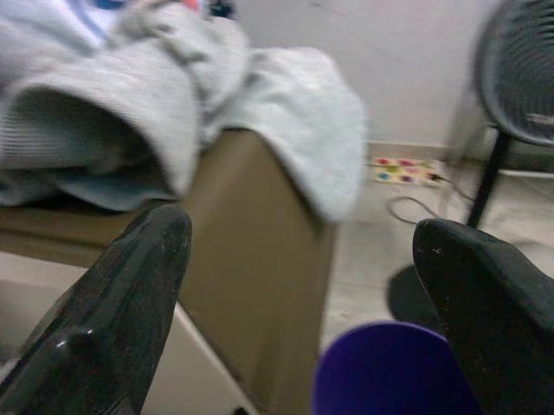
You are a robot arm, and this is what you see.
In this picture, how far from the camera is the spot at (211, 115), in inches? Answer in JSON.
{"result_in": 7.7}
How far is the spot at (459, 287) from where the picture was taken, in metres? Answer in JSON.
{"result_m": 0.079}
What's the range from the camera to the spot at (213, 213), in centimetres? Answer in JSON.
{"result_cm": 17.9}
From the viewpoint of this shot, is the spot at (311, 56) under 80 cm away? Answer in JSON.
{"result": true}
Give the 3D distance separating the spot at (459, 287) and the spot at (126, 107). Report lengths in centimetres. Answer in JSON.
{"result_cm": 12.2}
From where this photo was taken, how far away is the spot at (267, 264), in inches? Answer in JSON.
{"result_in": 8.9}
